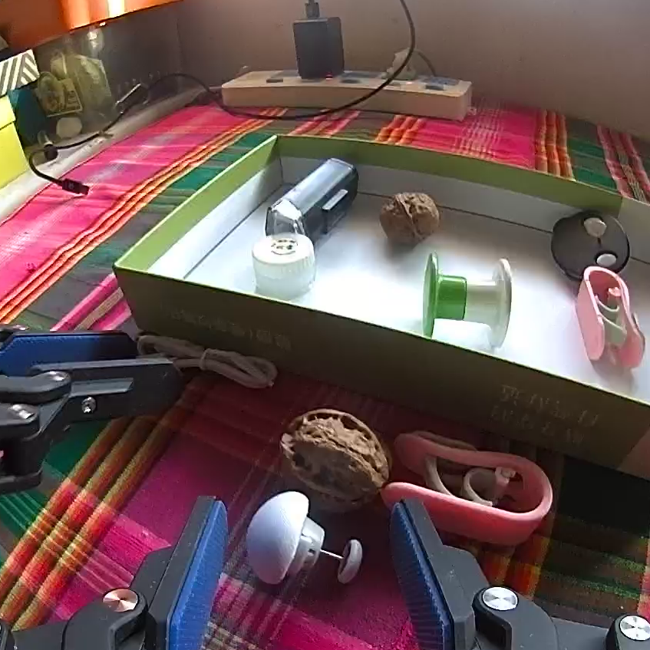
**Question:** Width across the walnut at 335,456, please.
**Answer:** 31 millimetres

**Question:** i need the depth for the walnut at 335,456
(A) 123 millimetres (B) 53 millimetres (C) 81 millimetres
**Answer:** (A) 123 millimetres

